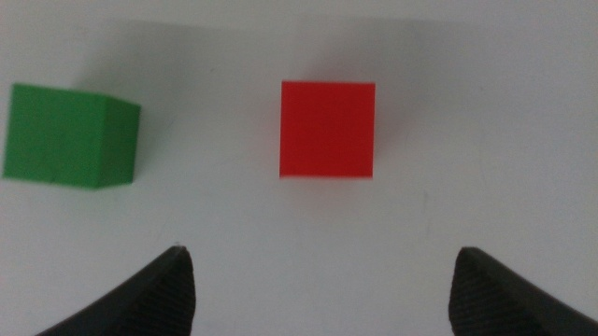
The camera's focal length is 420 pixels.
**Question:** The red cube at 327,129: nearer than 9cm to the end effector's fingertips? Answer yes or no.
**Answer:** no

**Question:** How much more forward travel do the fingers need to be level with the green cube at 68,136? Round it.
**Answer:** ~0.11m

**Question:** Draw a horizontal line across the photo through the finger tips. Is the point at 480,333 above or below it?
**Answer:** below

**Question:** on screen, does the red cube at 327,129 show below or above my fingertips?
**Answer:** above

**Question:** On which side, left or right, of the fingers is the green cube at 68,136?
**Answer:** left

